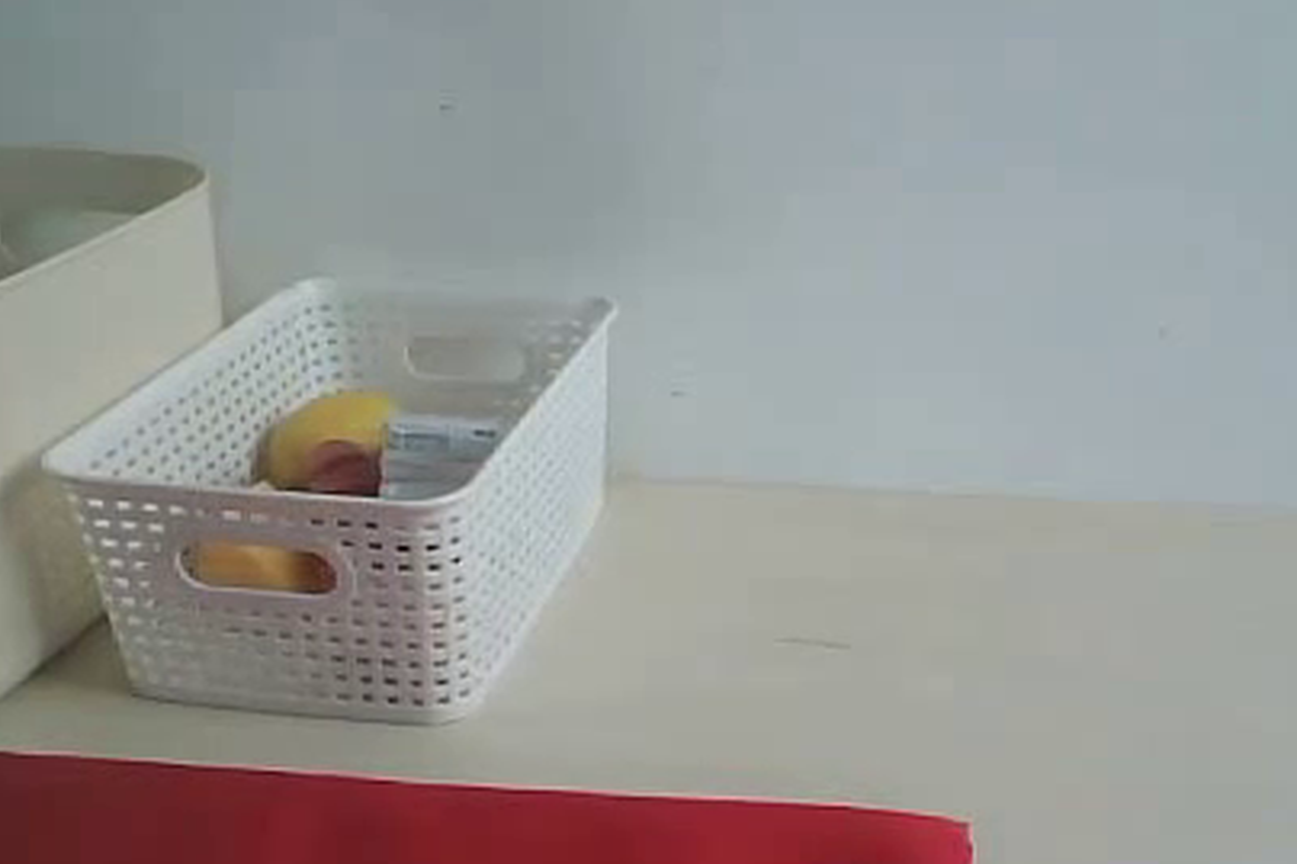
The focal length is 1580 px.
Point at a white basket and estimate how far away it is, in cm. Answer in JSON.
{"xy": [447, 576], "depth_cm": 51.7}
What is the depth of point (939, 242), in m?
0.653
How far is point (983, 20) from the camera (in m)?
0.606
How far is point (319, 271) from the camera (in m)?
0.697
